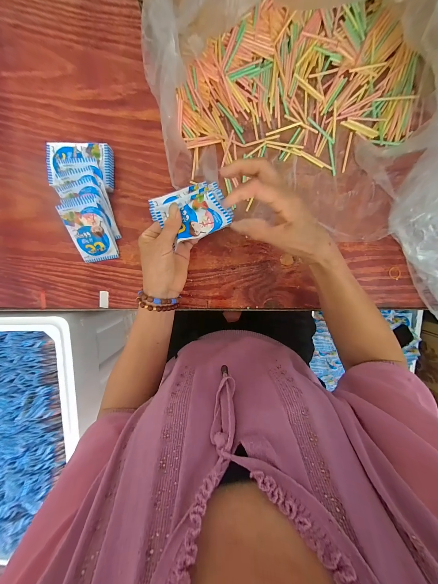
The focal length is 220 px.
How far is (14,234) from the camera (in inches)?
16.04

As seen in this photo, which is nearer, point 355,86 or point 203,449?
point 203,449

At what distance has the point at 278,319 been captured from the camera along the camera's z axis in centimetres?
56.0

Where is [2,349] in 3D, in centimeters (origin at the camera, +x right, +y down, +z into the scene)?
(-43.7, 11.7, 44.2)

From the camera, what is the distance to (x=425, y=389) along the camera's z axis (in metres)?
0.262

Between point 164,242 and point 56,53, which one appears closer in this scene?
point 164,242

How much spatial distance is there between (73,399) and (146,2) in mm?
588

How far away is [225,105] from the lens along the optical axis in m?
0.369

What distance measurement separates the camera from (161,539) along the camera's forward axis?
0.484 feet

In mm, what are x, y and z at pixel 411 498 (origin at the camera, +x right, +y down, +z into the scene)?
(133, 142, 151)

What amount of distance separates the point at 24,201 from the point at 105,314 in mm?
268

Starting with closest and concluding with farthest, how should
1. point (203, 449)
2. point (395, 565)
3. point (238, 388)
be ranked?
1. point (395, 565)
2. point (203, 449)
3. point (238, 388)

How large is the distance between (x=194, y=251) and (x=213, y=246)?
0.035 m

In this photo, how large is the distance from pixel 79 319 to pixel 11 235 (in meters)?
0.194

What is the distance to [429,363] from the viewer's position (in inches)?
32.12

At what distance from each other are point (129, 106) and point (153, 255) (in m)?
0.297

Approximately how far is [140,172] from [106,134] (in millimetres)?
85

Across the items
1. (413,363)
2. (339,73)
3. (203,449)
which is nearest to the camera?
(203,449)

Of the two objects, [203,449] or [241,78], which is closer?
[203,449]

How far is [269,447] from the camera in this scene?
18.6 centimetres

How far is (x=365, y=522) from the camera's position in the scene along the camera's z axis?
0.145 meters

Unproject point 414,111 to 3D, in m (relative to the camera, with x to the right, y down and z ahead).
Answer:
(0.315, -0.291, 0.353)

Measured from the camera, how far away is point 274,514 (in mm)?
157
